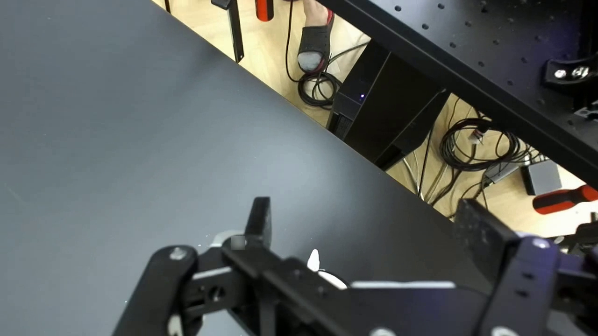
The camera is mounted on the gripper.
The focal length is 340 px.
Report the point-to-point distance between the spot at pixel (412, 161) and the spot at pixel (155, 224).
1: 108.6 cm
2: 63.3 cm
Answer: 1
For the spot at pixel (577, 28) and the spot at pixel (164, 138), which is farther from the camera?
1: the spot at pixel (577, 28)
2: the spot at pixel (164, 138)
Answer: 2
What distance separates the spot at pixel (350, 151) from the camera?
1: 26.0 cm
2: 44.7 cm
3: 15.1 cm
4: 8.7 cm
Answer: 2
What distance is the spot at pixel (34, 243) from the camera at?
1: 38.6 cm
2: 19.0 cm
Answer: 1
Need depth of the spot at pixel (517, 126) from the camera.
1: 18.3 cm
2: 56.2 cm
3: 32.1 cm
4: 98.6 cm
Answer: 3
